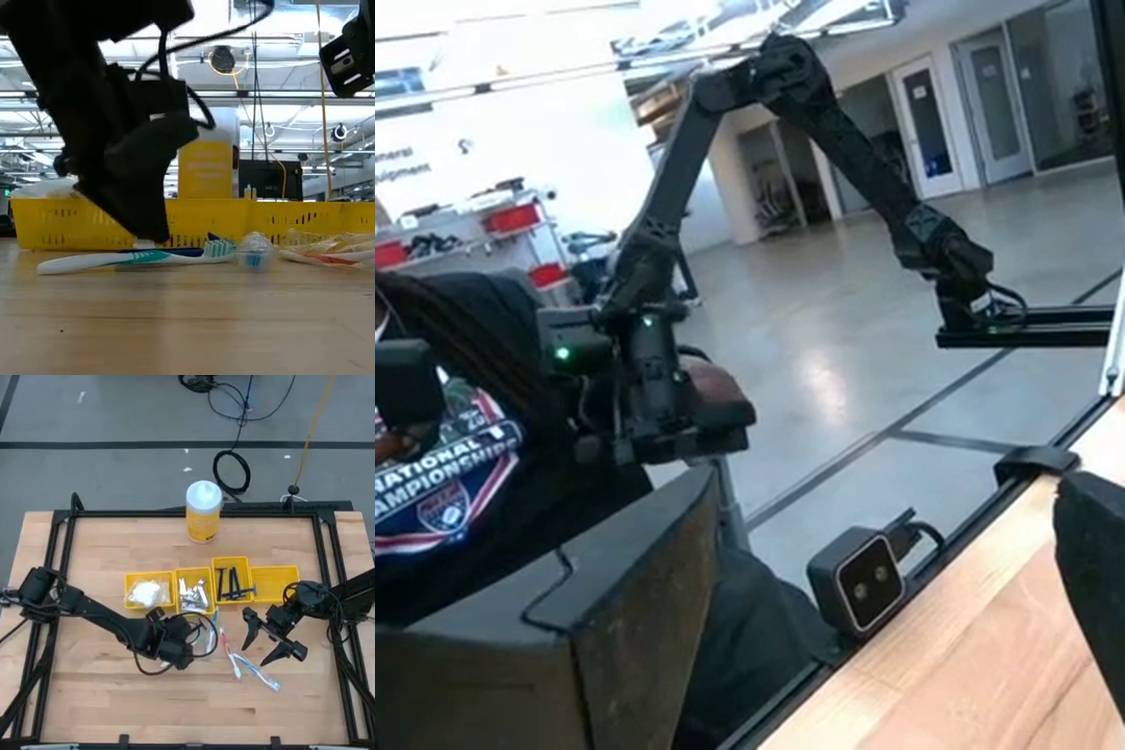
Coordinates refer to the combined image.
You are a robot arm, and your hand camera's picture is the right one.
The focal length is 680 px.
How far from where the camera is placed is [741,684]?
27.35 inches

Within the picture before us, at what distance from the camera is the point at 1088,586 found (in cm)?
8.8

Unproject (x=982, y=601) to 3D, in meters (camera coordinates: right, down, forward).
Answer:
(0.132, 0.129, 0.370)

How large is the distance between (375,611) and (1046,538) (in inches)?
28.05

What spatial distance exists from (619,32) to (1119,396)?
18.481ft

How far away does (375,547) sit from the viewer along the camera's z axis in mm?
763

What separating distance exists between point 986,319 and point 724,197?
513.0 cm

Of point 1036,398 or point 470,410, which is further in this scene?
point 1036,398

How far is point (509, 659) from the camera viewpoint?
0.050 metres

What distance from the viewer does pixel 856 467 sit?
2509mm

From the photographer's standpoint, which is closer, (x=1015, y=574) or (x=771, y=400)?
(x=1015, y=574)

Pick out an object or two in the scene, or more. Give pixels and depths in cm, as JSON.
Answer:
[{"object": "person", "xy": [459, 469], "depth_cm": 81.8}]

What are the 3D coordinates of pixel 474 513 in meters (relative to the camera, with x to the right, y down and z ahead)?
(-0.316, 0.161, 0.810)

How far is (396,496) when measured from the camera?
2.569 ft

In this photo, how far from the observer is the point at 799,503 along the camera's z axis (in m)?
2.395

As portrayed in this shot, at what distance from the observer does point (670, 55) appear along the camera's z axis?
542.0cm

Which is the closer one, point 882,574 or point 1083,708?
point 1083,708

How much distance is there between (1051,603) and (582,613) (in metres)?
0.353
